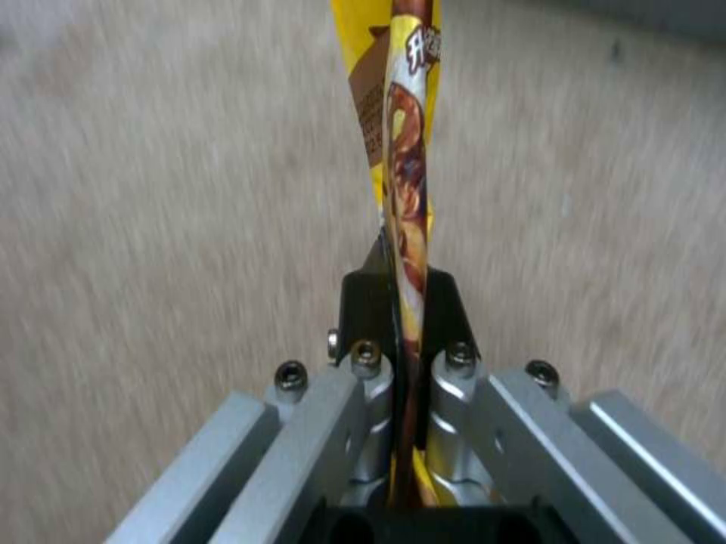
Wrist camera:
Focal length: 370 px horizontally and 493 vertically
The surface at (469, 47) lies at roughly 26.3 centimetres from the camera.
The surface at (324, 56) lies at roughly 26.9 centimetres from the camera.
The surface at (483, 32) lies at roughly 26.9 centimetres from the camera.
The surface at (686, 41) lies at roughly 28.2 centimetres from the camera.
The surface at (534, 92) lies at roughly 25.4 centimetres from the camera.
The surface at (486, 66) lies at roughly 25.8 centimetres from the camera.
